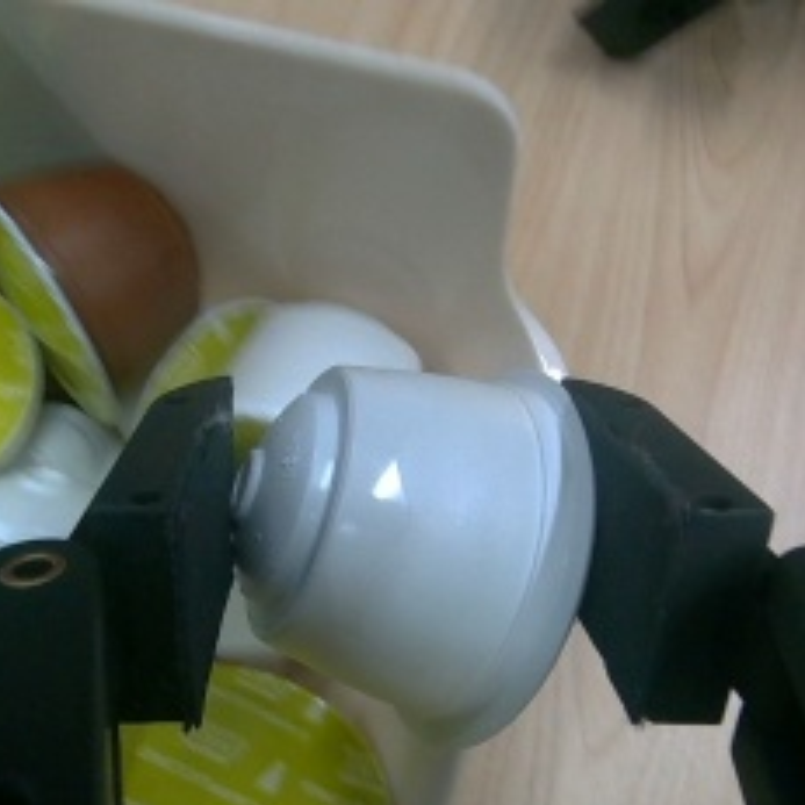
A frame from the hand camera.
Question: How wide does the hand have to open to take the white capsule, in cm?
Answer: 4.2 cm

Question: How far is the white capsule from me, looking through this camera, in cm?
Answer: 8.2 cm

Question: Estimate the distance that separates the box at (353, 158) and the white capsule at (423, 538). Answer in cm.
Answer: 7.6 cm

